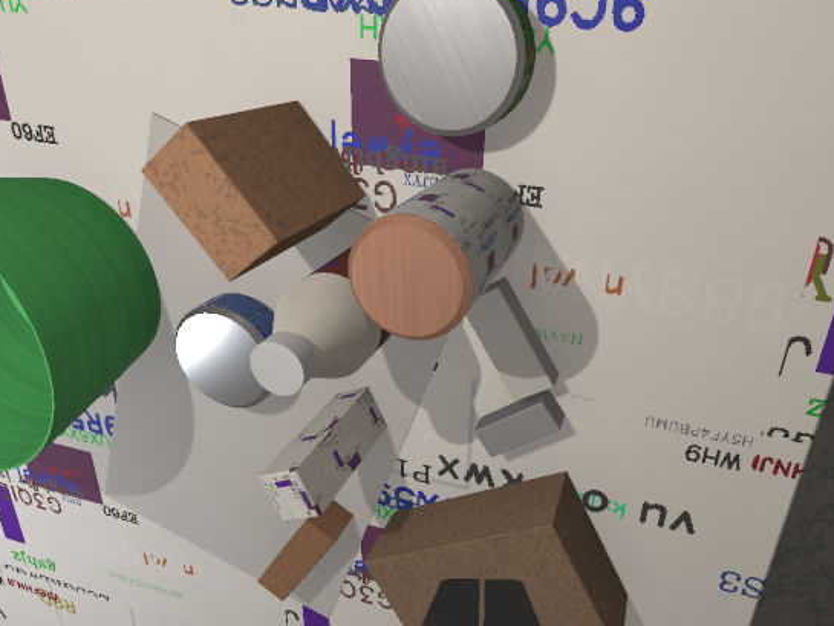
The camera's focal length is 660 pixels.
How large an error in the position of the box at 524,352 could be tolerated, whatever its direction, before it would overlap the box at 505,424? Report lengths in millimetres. 7
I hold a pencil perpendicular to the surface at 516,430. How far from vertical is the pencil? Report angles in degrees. 0
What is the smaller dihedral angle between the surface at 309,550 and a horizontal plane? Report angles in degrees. 0
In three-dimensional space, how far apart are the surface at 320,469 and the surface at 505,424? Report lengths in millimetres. 128
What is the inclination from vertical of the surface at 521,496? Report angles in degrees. 0
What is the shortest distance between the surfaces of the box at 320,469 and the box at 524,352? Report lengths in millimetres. 111
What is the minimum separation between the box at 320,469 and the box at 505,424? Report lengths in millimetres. 79
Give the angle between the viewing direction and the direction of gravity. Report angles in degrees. 31
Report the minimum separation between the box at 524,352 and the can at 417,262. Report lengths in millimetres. 10
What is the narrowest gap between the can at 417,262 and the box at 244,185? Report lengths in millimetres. 43
